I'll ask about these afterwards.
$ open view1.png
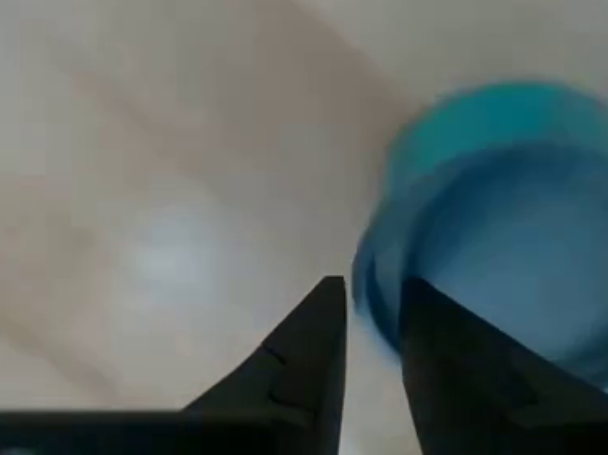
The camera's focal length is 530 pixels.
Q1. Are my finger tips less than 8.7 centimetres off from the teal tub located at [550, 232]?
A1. Yes

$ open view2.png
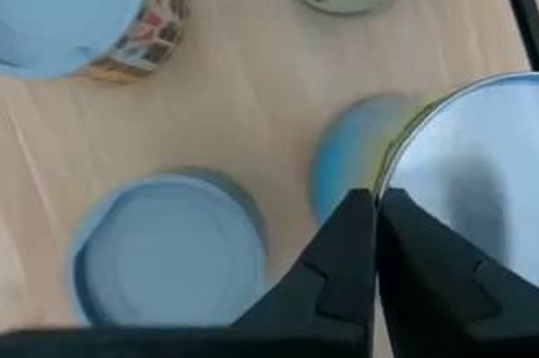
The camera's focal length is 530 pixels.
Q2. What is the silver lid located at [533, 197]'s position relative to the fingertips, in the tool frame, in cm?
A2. 3.7 to the right / 0.1 up / 0.7 forward

